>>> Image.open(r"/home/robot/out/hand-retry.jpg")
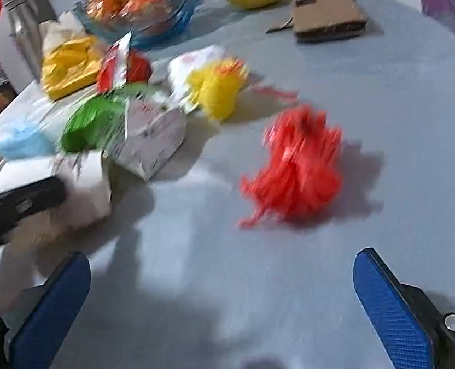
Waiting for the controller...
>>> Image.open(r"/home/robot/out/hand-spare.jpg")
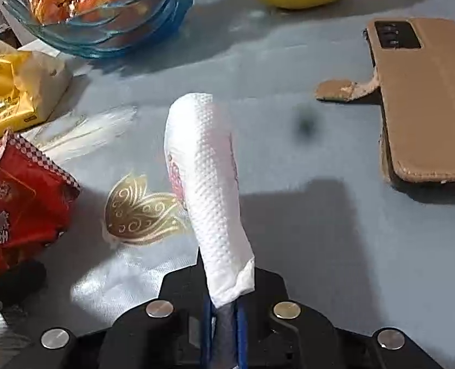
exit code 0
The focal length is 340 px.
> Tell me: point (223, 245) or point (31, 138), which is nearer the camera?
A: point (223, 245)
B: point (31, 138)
A
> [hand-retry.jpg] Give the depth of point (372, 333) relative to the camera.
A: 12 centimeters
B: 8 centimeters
A
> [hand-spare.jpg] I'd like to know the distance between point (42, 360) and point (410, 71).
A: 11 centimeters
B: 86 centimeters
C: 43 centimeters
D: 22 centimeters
D
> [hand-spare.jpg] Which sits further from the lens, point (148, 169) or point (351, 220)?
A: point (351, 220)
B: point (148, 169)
B
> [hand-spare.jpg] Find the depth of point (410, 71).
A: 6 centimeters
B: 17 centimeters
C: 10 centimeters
B
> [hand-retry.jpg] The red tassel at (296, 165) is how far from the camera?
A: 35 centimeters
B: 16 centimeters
B
